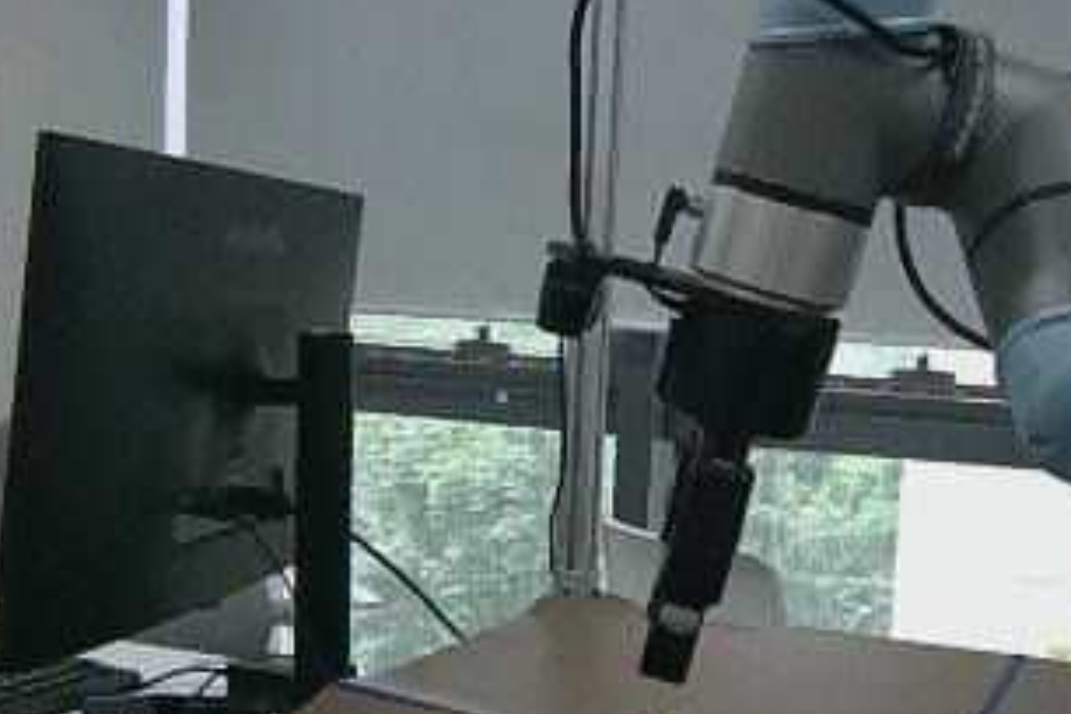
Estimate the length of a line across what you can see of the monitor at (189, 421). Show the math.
True size ≈ 31.2 cm
Edges: (169, 618), (215, 166)
Size in the image = √((215 − 169)² + (618 − 166)²) = 454 px
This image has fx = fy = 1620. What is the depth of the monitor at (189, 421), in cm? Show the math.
Depth = focal length × true size / size in the image = 1620 × 31.2 / 454 = 111.3 cm
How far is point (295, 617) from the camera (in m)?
1.20
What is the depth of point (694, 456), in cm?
69.4
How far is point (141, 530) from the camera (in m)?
1.07
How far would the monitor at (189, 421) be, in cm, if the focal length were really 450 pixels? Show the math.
Depth = focal length × true size / size in the image = 450 × 31.2 / 454 = 30.9 cm
